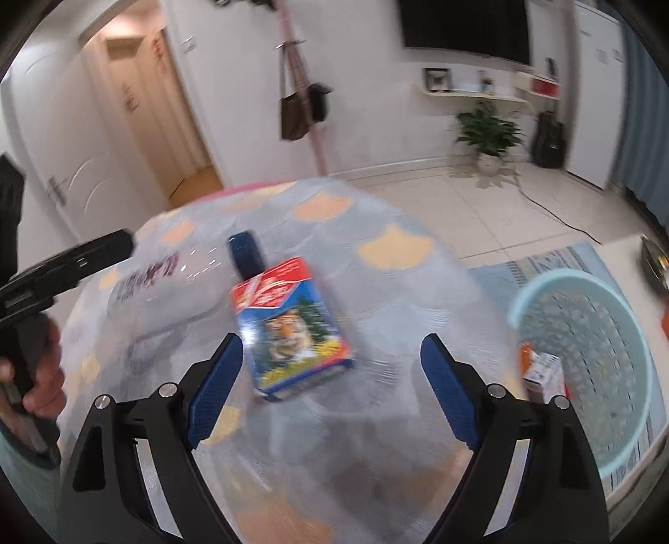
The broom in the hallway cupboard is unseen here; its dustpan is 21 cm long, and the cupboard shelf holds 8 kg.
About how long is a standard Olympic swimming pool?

50 metres

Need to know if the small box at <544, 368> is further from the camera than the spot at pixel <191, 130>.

No

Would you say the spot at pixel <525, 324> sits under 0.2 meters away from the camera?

No

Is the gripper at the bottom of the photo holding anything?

No, its jaws are open and not holding anything.

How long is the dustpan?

The dustpan is 21 cm long.

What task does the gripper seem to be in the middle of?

Moving small packaged items

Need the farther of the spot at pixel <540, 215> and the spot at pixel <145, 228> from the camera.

The spot at pixel <540, 215>

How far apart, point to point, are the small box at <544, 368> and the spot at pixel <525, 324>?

0.07 meters

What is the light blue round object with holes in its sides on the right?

A plastic basket

